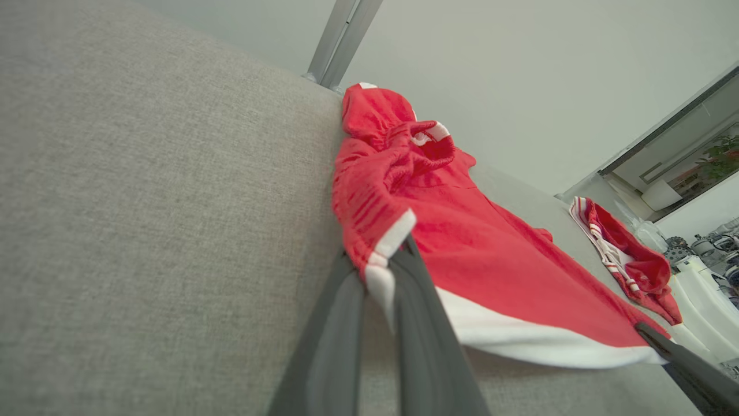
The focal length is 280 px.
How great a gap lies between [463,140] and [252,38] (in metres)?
0.573

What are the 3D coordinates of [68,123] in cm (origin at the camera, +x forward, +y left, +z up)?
(13.1, 14.8, 3.7)

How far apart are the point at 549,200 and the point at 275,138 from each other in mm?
478

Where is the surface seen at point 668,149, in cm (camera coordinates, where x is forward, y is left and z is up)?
(372.2, -414.5, 69.3)

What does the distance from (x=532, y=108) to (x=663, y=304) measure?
534 millimetres

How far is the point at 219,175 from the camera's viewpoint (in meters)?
0.157

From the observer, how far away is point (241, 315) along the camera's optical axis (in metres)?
0.119

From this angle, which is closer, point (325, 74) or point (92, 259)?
point (92, 259)

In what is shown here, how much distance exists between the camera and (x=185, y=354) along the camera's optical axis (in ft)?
0.332

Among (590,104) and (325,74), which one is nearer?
(325,74)

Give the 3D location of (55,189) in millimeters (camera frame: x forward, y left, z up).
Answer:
(111, 131, 4)

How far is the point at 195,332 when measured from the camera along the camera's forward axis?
10.7cm

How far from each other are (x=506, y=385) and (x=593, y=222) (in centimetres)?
43.1

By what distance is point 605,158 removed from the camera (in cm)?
94.3

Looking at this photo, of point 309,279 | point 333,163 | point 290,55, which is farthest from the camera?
point 290,55

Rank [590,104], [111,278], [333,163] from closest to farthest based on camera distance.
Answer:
[111,278] < [333,163] < [590,104]

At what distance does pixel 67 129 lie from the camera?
0.129 m

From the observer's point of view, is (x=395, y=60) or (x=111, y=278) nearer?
(x=111, y=278)

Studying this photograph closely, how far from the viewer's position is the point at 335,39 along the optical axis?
1.846 ft

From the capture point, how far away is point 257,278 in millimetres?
132

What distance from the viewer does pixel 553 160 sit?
91.5 cm

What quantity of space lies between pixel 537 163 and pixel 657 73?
0.375 meters

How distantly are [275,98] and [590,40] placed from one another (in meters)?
0.763
